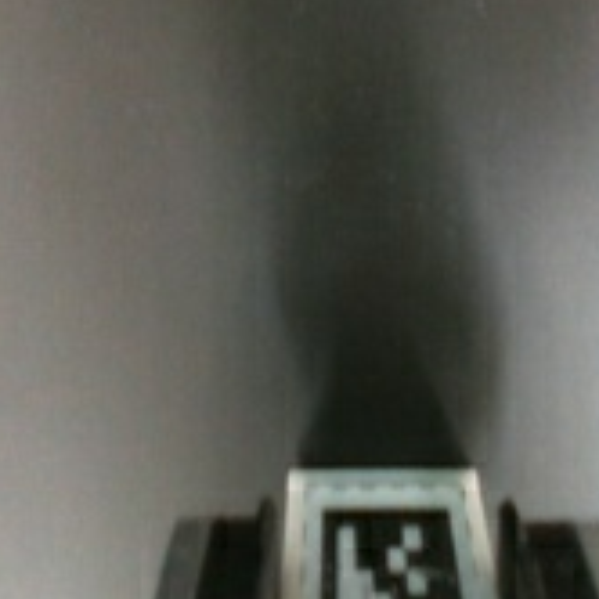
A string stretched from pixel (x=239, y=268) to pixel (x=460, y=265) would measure 3.2 centimeters.
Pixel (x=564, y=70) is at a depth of 7.2 centimeters.
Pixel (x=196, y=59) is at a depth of 7.7 centimeters.
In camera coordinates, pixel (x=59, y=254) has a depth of 8.8 centimeters.
